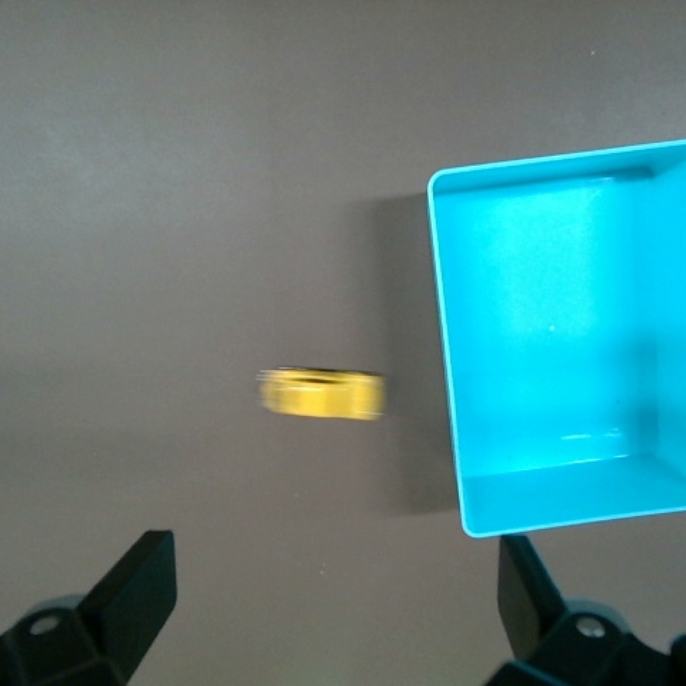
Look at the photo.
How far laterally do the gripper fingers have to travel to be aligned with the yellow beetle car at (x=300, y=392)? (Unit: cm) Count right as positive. -6
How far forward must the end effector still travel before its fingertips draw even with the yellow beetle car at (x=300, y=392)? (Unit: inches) 16
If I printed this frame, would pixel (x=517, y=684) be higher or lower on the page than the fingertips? lower
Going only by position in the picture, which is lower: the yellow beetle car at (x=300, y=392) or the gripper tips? the gripper tips
